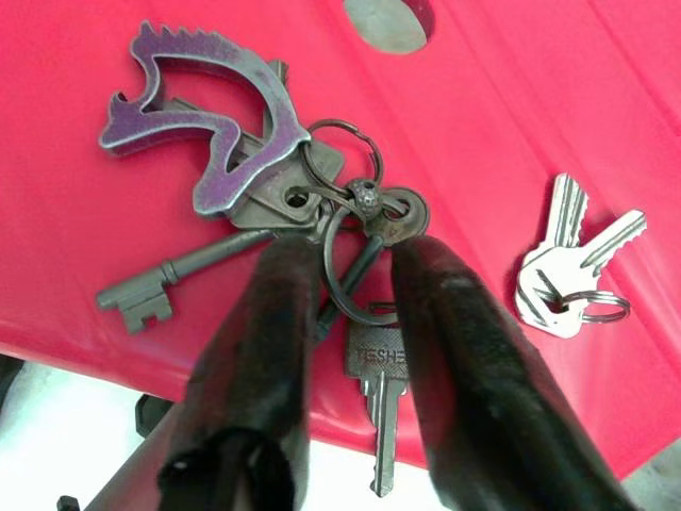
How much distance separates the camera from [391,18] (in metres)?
0.14

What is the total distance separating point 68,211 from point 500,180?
12.1 cm

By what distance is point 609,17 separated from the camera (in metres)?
0.15

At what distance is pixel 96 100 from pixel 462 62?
0.363 ft

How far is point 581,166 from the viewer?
13.7cm

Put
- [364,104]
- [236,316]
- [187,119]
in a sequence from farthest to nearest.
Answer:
[364,104], [187,119], [236,316]

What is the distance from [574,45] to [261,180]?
0.399 feet

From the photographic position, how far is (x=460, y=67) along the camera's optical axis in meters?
0.14

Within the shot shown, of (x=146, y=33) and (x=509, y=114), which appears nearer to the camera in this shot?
(x=146, y=33)

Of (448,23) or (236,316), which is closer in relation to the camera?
(236,316)

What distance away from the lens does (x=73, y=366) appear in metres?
0.10

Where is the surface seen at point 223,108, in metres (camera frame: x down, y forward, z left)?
(-0.038, 0.121, 0.032)

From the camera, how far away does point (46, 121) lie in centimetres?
11.2

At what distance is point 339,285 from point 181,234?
43 mm

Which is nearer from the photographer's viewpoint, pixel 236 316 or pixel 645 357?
pixel 236 316

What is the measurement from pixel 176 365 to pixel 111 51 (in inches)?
3.43

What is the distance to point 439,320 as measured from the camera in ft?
0.21

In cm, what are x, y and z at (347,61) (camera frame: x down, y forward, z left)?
(-5.6, 13.3, -0.3)

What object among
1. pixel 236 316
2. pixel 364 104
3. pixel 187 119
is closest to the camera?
pixel 236 316

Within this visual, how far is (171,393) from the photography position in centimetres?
10.3

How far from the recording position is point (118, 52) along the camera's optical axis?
11.9 centimetres

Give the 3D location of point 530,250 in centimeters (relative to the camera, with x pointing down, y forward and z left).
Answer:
(0.3, 12.7, -5.8)

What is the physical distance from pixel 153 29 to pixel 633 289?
0.16 metres
